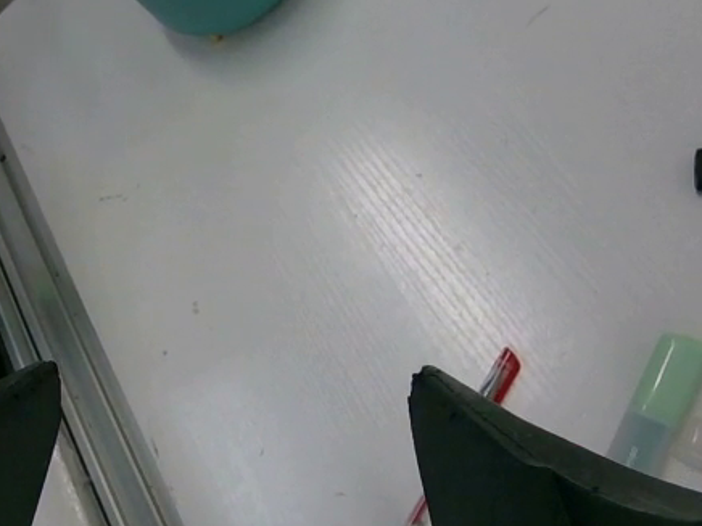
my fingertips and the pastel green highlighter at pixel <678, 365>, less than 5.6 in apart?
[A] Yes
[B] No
B
